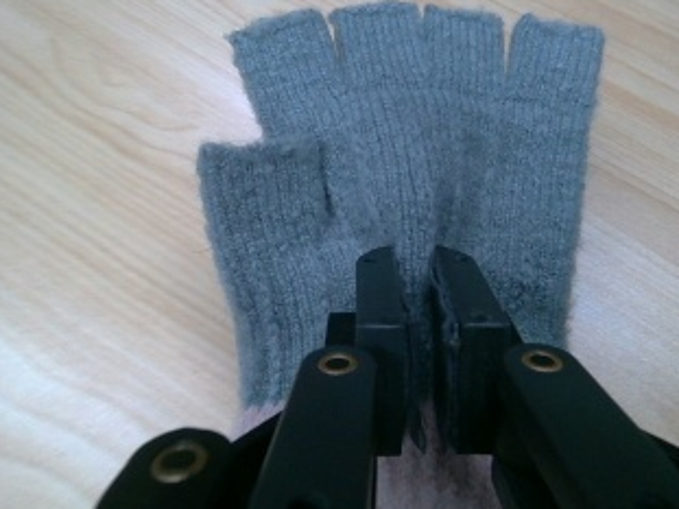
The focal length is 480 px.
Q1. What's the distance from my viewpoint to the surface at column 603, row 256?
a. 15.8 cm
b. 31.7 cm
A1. a. 15.8 cm

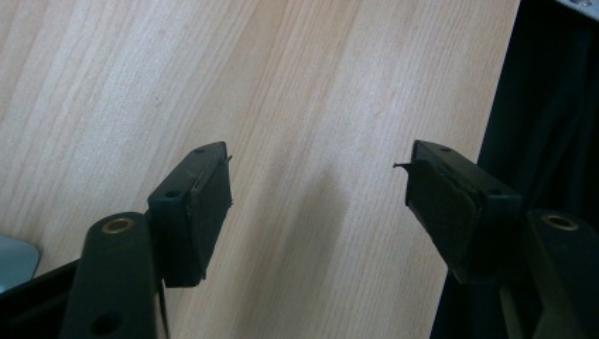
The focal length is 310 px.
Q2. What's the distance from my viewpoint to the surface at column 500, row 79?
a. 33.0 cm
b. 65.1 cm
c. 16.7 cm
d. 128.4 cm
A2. c. 16.7 cm

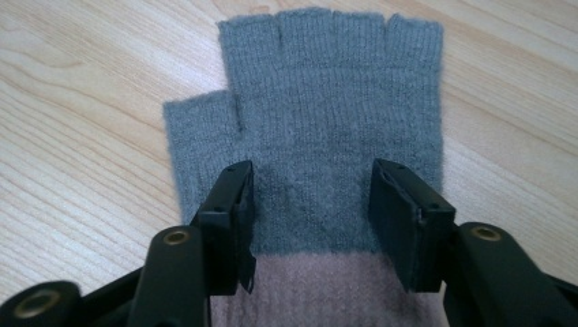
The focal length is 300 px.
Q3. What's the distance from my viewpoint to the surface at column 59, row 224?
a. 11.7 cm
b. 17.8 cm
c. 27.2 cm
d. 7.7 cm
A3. a. 11.7 cm

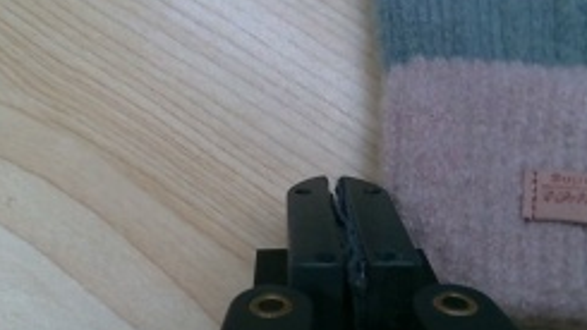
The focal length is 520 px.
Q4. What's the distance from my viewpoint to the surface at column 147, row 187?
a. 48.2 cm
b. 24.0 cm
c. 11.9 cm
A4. c. 11.9 cm

